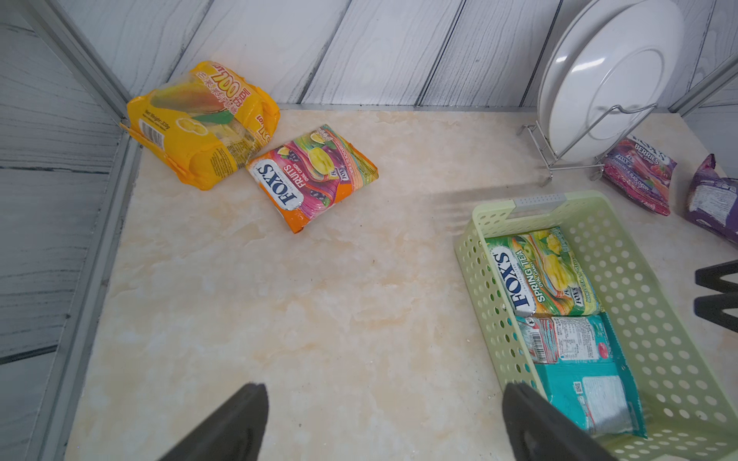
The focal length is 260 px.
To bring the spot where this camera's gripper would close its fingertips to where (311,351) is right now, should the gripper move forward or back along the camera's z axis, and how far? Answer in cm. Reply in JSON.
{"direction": "forward", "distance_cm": 20.8}

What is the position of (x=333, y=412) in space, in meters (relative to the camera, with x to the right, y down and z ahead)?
(-0.049, 0.172, 0.282)

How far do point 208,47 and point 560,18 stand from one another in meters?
0.56

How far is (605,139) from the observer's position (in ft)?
1.35

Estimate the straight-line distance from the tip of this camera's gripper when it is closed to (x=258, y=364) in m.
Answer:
0.25

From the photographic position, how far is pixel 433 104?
0.53m

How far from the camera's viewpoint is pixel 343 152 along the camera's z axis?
0.40m

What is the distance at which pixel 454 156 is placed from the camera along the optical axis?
0.46 meters

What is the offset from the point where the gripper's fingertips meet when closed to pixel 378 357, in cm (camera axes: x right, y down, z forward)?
(0.0, 7.7, 21.5)

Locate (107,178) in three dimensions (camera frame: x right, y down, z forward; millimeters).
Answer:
(-414, -94, 393)

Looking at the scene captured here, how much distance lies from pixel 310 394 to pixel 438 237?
25.6 cm

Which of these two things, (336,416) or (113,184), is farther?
(113,184)

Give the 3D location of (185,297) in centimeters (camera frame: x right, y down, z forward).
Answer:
(-23.1, 5.9, 30.9)

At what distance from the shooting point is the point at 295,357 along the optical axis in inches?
11.75

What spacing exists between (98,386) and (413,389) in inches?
13.07

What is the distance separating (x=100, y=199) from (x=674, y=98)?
1139 millimetres

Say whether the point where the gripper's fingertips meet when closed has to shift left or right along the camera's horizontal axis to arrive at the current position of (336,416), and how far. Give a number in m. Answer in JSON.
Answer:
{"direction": "left", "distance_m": 0.046}

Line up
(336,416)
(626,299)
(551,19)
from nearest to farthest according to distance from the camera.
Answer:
1. (336,416)
2. (626,299)
3. (551,19)

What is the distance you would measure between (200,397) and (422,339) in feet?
0.83

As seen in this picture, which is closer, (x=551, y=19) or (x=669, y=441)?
(x=669, y=441)

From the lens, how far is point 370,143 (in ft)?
1.46

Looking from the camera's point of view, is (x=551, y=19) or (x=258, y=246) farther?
(x=551, y=19)

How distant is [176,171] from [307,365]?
0.932 feet

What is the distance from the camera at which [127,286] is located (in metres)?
0.30

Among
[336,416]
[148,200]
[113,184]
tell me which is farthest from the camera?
[113,184]

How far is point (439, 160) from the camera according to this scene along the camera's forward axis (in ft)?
1.48

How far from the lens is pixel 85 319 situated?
0.992ft
